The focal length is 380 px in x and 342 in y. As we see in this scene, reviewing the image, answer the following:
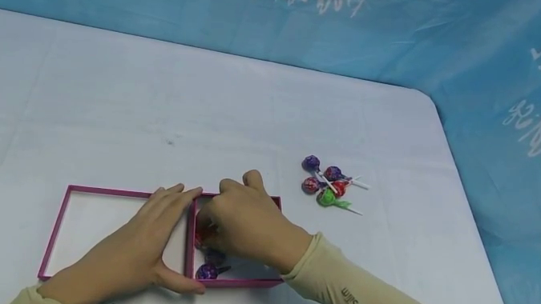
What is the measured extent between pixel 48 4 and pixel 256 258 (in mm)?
583

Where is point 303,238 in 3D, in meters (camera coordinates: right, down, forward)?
(0.035, 0.101, 0.424)

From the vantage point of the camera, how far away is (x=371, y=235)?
2.030 ft

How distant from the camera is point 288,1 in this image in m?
0.624

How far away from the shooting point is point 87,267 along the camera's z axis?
38.9 cm

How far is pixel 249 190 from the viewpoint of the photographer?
0.456 m

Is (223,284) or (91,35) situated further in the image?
(91,35)

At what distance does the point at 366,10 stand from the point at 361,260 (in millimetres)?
449

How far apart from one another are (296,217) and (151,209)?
0.756ft

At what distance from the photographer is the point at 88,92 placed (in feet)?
1.903

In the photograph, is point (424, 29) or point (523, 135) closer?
point (523, 135)

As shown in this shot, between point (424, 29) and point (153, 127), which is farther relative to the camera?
point (424, 29)

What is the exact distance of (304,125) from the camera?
68.0 centimetres

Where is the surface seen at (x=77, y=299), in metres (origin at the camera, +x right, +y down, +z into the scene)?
(-0.187, 0.158, 0.378)

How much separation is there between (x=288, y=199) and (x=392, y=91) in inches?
15.42

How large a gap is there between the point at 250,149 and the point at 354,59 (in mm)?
319

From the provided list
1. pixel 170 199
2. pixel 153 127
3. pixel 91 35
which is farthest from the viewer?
pixel 91 35

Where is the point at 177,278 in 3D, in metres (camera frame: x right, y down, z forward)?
(-0.103, 0.153, 0.431)

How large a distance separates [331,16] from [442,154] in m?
0.357

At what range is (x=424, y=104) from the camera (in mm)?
819

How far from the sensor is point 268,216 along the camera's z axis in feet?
1.424

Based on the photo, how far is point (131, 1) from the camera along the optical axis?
60.9 centimetres

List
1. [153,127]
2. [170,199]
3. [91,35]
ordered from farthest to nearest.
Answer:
[91,35] > [153,127] > [170,199]
